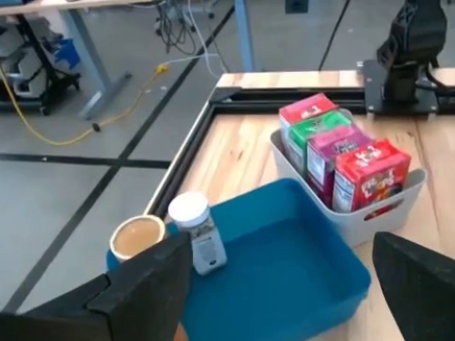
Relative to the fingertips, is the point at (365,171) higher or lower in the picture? The point at (365,171) is higher in the picture.
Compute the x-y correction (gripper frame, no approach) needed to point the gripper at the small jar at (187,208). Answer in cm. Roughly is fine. Go 9 cm to the left and 9 cm down.
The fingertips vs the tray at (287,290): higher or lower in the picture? In the picture, the fingertips appear higher than the tray at (287,290).
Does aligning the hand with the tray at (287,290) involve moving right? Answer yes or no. yes
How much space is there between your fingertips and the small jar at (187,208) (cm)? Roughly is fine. Approximately 28 cm.
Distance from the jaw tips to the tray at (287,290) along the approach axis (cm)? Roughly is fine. 25 cm more.
